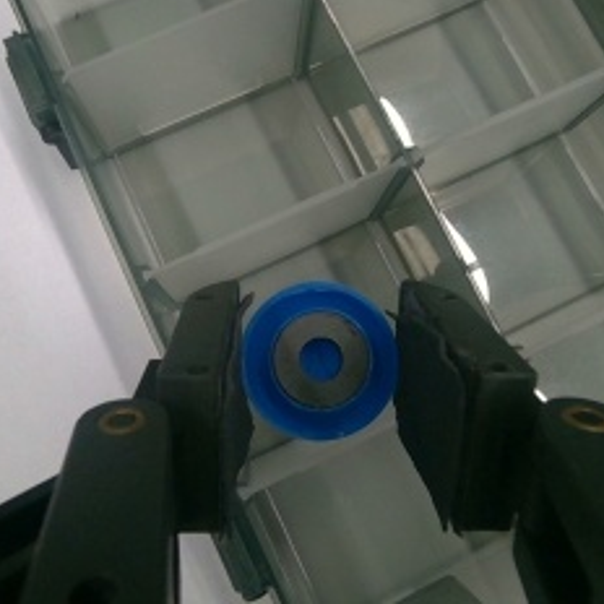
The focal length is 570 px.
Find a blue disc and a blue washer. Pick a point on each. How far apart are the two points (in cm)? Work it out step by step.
Blue disc: at (318, 363), depth ≈ 9.2 cm
Blue washer: at (318, 298), depth ≈ 9.2 cm
Offset across the image ≈ 1.1 cm
Depth offset = 9.2 - 9.2 = 0.0 cm
Straight-line distance = √(offset across the image² + depth offset²) = √(1.1² + 0.0²) = 1.1 cm
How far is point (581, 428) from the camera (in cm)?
6.4
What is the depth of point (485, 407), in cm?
6.9
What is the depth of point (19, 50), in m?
0.131
